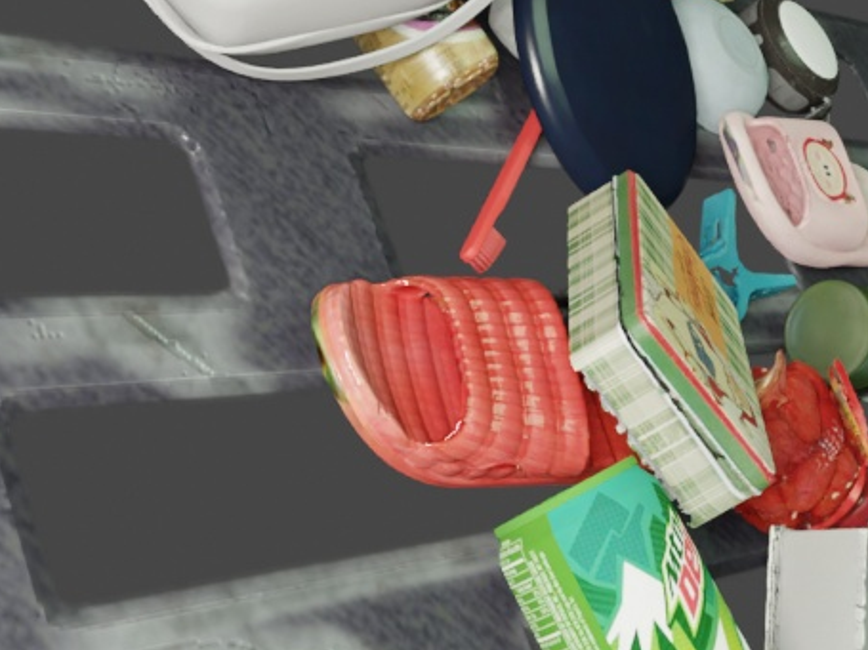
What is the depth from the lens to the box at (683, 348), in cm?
90.1
